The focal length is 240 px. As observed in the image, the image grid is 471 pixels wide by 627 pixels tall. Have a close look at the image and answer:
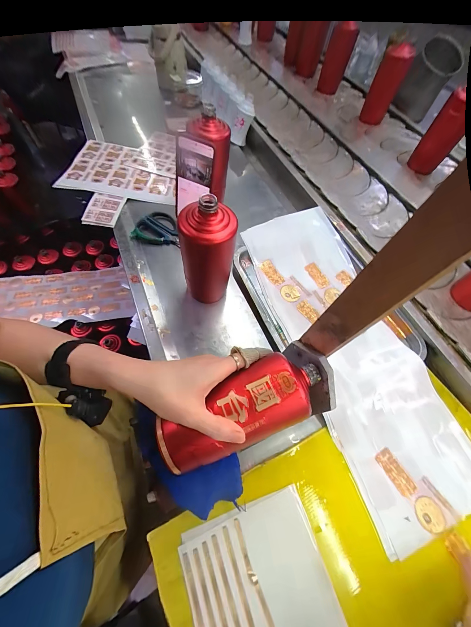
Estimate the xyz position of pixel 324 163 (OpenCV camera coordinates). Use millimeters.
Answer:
(263, -442, 706)

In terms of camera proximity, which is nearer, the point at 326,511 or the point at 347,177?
the point at 326,511

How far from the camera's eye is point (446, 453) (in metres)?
0.371

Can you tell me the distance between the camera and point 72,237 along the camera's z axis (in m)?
1.086

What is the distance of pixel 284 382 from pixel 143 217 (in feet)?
1.568

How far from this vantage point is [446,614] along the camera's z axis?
0.917 feet

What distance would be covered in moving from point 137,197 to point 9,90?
1317 millimetres

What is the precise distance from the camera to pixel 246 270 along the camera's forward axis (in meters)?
0.503

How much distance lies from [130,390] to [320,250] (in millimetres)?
491

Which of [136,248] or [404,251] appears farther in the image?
[136,248]

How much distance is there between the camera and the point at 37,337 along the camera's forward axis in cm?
29.2

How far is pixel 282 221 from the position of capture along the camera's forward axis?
0.544 m

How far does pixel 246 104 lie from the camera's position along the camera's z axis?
745 mm

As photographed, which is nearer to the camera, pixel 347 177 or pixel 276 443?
pixel 276 443

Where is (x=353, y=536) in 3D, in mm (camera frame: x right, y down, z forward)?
(157, 296, 317)

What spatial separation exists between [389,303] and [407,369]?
31.1 centimetres

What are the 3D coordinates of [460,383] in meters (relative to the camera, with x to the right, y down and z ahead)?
(0.391, 0.122, 0.416)

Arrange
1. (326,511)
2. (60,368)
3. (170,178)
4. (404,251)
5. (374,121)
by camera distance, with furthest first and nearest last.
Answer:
(374,121) > (170,178) > (326,511) > (60,368) > (404,251)

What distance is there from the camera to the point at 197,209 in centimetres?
32.0

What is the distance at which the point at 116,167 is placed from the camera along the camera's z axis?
1.988 ft

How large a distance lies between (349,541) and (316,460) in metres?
0.097

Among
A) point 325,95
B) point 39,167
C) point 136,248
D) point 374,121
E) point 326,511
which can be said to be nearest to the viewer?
point 326,511

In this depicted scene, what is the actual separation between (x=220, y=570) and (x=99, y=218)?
2.076 feet
